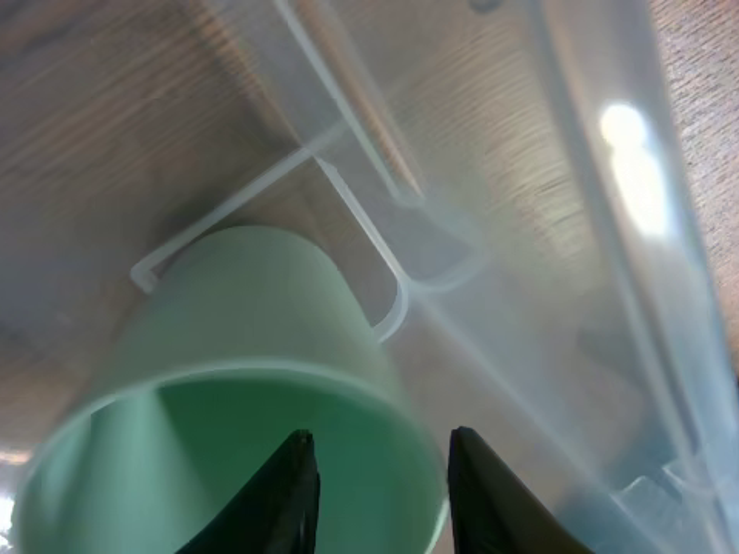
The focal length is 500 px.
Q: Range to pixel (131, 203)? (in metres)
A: Estimated at 0.155 m.
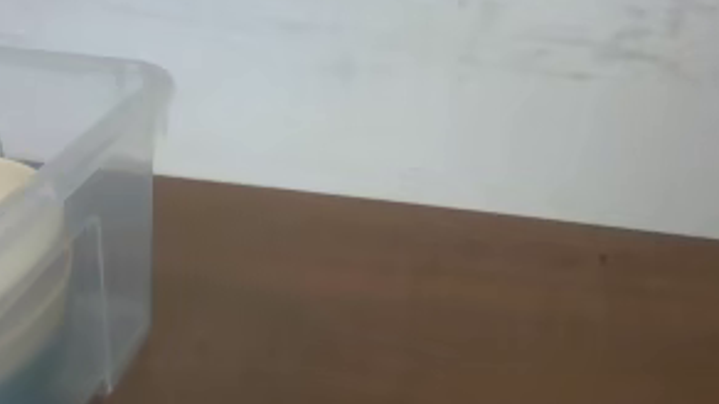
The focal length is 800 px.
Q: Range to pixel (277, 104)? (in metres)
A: Estimated at 0.619 m.
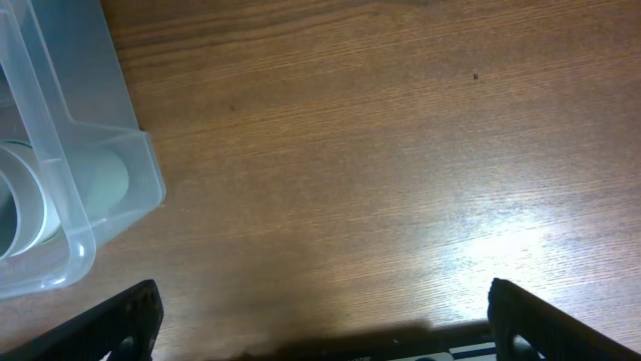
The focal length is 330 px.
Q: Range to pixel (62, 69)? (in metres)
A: Estimated at 0.283 m.
